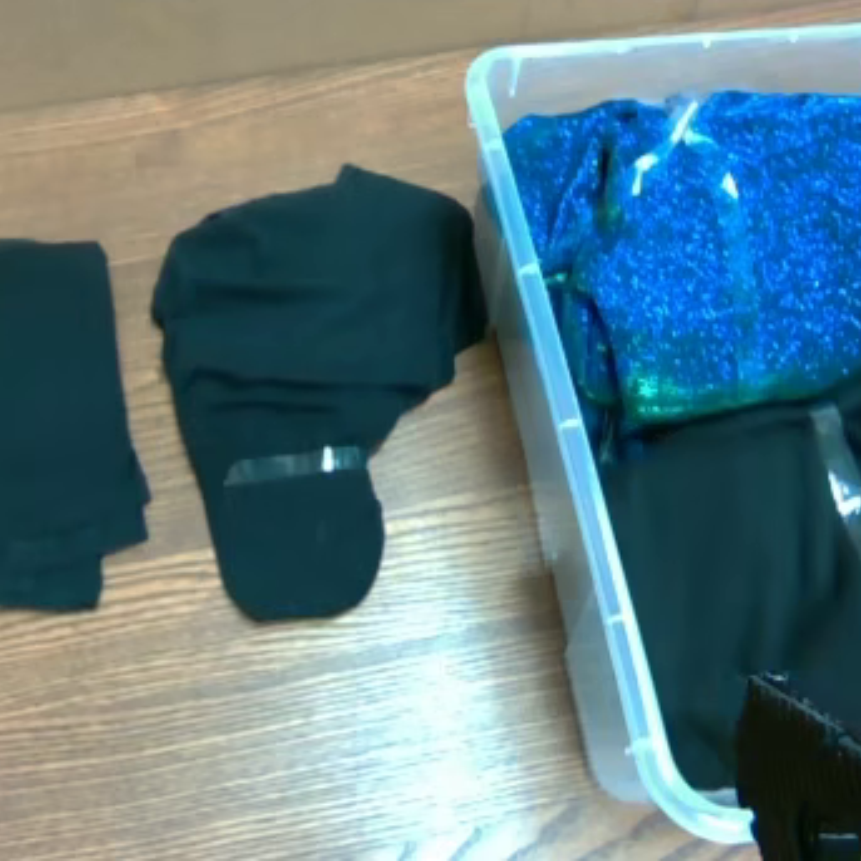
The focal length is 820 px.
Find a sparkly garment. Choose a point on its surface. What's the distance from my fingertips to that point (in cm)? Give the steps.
Where the fingertips would meet: at (351, 700), depth ≈ 9.5 cm
Sparkly garment: at (734, 207), depth ≈ 38.5 cm
Forward = object depth - fingertip depth = 38.5 - 9.5 = 29.0 cm
Right of the fingertips ≈ 17.8 cm
Down from the fingertips ≈ -13.1 cm
Straight-line distance = √(forward² + right² + down²) = √(29.0² + 17.8² + (-13.1)²) = 36.5 cm
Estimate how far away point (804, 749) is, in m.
0.082
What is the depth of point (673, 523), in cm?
35.0
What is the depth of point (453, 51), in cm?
64.9
